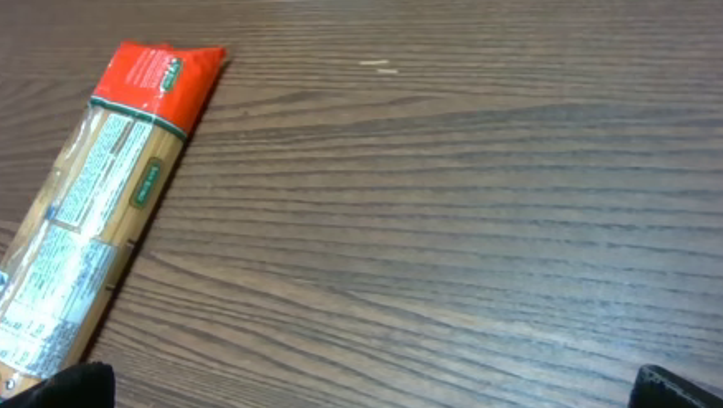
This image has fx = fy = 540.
What's the distance to the surface at x=621, y=194 from the camera position? (Unit: cm) Digits only.
Answer:
25.8
Between the surface at x=649, y=326 and the surface at x=276, y=9, which is nearer the lens?
Answer:
surface at x=649, y=326
By what amount is the surface at x=458, y=65 deeper than the surface at x=383, y=360? (Unit: cm) Digits only.
Answer:
5.0
Report the depth value at the surface at x=651, y=94. (Unit: cm) Digits only.
Answer:
27.2
What's the 3D distance the surface at x=651, y=94 to the surface at x=649, y=326? (Unit: cm) Digits only.
Answer:
11.8
The surface at x=373, y=56: less than 60cm from camera?
Answer:
Yes.
Checking: how far is the surface at x=458, y=65 from the surface at x=621, y=194? (Unit: cm) Digits only.
Answer:
11.9
